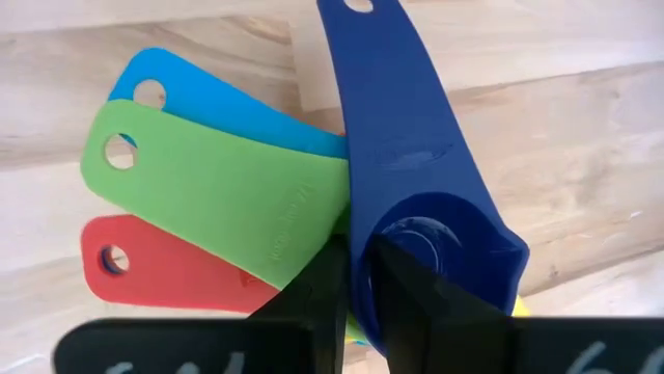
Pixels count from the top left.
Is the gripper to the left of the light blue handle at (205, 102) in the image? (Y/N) N
